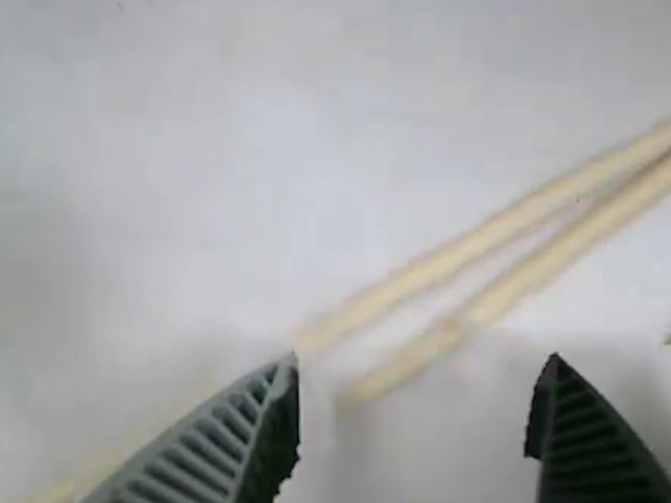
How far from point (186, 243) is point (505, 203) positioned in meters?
0.070

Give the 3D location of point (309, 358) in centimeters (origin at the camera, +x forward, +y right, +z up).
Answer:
(16.0, -0.6, -2.5)

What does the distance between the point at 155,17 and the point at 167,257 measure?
5.1 centimetres

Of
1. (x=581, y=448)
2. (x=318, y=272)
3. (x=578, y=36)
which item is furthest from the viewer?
(x=318, y=272)

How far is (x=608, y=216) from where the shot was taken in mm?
141

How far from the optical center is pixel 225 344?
0.527ft

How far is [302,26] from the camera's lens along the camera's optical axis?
0.436ft

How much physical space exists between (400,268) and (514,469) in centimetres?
6.0

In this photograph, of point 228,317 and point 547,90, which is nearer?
point 547,90

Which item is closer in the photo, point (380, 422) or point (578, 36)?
point (578, 36)

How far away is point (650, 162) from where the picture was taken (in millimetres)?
136

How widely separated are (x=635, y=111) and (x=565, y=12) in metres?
0.024

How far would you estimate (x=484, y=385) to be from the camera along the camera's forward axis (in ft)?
0.518

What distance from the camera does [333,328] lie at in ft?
0.513

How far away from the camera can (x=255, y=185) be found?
0.478 feet

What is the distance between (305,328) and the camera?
0.515 feet

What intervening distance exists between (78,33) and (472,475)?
0.134 metres

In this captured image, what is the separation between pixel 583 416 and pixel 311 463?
84 mm

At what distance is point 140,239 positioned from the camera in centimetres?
15.3

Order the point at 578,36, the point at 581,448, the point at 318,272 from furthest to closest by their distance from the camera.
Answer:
the point at 318,272 > the point at 578,36 > the point at 581,448

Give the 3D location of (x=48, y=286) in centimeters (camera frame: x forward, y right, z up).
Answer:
(15.9, -6.7, -0.8)

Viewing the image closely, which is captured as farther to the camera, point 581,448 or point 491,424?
point 491,424

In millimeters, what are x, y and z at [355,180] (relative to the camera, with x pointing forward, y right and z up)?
(143, 4, 15)
